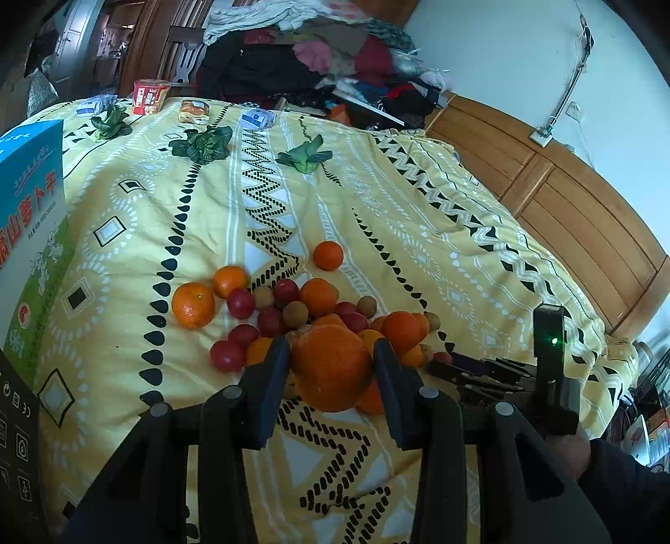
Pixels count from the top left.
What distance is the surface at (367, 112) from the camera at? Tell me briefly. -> Estimated at 114.7 centimeters.
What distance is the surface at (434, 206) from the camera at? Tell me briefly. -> About 65.8 centimeters.
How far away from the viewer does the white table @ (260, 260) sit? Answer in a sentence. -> I can't answer that: there isn't a white table in the photo.
